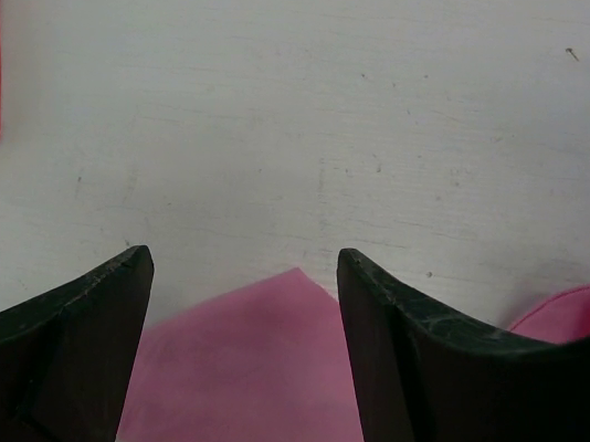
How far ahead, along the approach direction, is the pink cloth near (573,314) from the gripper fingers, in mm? 10
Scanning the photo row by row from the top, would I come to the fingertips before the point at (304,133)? no
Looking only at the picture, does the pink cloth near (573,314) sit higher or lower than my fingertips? lower
